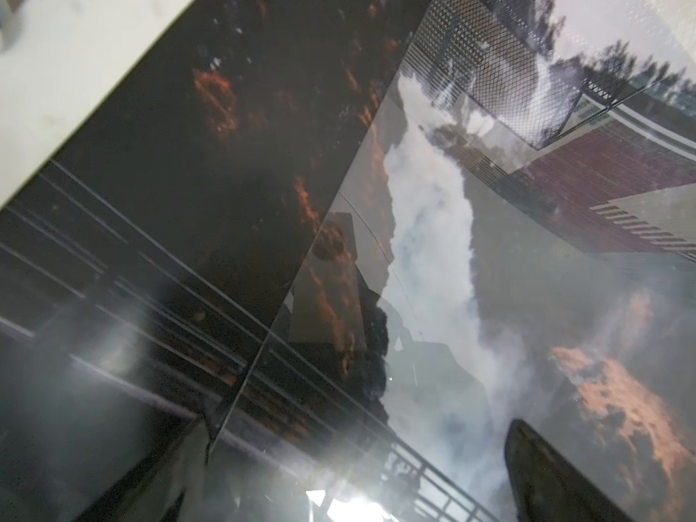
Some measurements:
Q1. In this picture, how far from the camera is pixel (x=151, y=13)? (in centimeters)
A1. 8.5 cm

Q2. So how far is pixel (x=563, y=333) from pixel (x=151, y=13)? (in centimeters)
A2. 15.4 cm

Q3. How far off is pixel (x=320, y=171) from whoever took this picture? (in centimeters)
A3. 9.6 cm

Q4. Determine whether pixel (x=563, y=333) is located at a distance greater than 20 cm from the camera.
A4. no

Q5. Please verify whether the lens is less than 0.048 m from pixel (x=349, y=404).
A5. no

